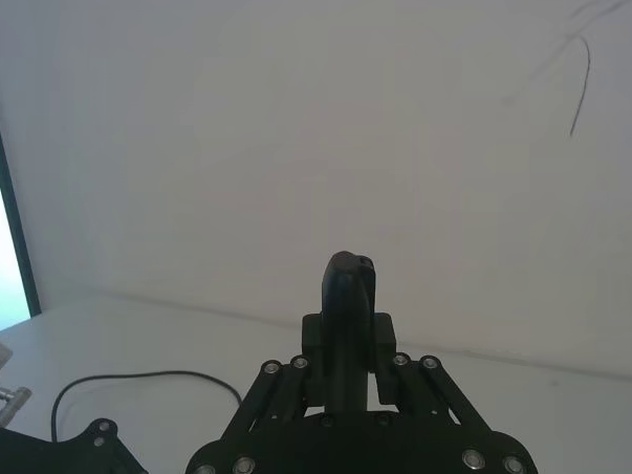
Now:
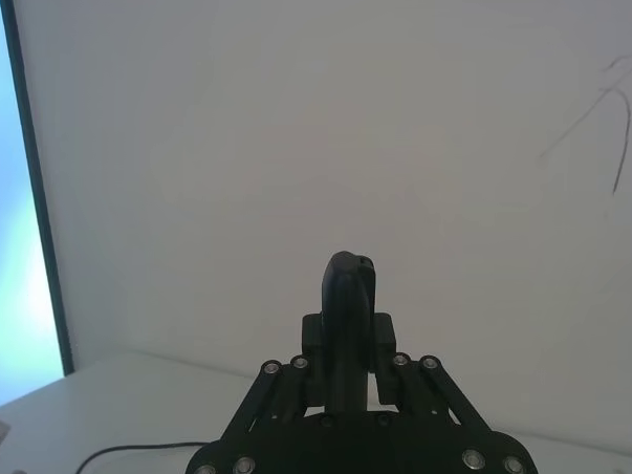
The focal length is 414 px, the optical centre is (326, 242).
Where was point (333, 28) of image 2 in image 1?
out of view
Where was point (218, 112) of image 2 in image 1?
[189, 47]
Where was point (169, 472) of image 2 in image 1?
[150, 397]
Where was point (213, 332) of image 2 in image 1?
[186, 273]
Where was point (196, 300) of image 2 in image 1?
[169, 241]
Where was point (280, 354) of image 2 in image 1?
[253, 293]
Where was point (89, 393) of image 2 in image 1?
[64, 331]
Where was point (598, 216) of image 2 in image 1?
[556, 159]
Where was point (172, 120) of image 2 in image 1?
[140, 54]
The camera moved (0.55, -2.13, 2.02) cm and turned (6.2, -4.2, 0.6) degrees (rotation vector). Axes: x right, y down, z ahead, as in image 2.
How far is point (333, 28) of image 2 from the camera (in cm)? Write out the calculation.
Match in image 1: out of view, so can't triangulate
Depth by eye ≈ 54.0 cm
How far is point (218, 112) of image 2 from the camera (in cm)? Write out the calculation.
Match in image 1: (189, 47)
Lens distortion: small
Without the rotation = (189, 47) rotated by (-6.2, 4.2, -0.6) degrees = (225, 104)
Disparity in y = 104 − 112 = -8 px, too small to triangulate
Depth by eye ≈ 64.4 cm
